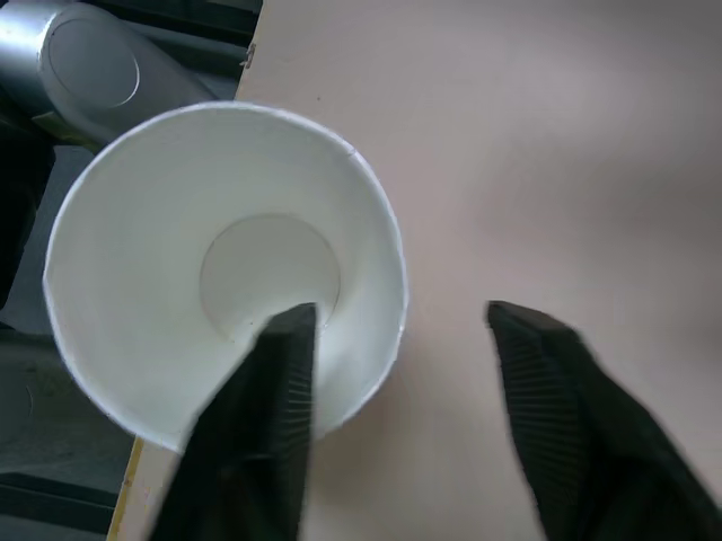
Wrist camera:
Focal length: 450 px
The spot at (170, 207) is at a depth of 4.7 inches.
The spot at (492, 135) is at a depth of 7.5 inches.
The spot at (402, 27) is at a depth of 7.5 inches.
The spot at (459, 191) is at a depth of 7.4 inches.
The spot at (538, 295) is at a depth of 7.1 inches.
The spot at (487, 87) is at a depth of 7.6 inches.
